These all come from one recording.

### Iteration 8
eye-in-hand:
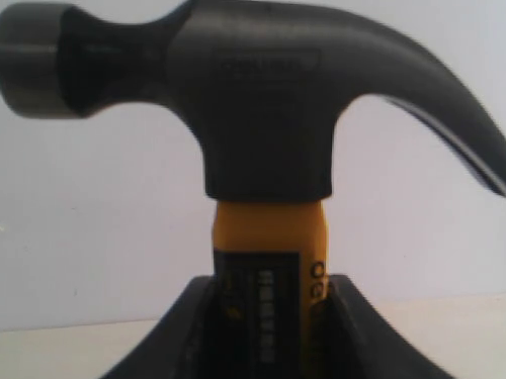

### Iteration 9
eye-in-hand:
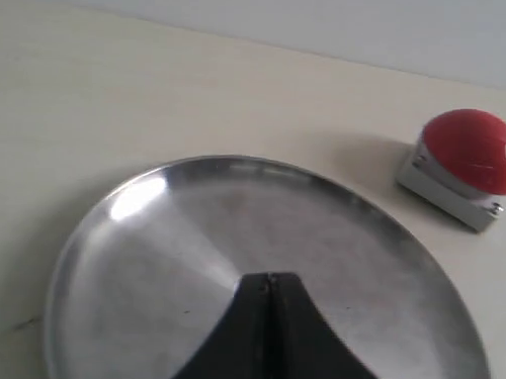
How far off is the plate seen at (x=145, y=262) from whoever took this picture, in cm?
30.5cm from the camera.
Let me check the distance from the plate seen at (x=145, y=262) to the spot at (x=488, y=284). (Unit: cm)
The distance is about 25.7cm.
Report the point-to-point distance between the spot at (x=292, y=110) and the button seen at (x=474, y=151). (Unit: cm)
Close to 17.0cm.
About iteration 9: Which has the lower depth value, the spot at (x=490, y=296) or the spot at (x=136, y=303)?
It looks like the spot at (x=136, y=303) is nearer.
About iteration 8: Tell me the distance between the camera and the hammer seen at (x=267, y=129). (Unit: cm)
8.6cm or so.
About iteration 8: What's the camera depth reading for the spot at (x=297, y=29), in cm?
It's about 8.3cm away.
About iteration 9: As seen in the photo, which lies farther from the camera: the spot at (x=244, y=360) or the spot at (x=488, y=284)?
The spot at (x=488, y=284).
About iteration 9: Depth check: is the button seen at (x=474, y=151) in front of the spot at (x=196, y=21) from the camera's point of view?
yep
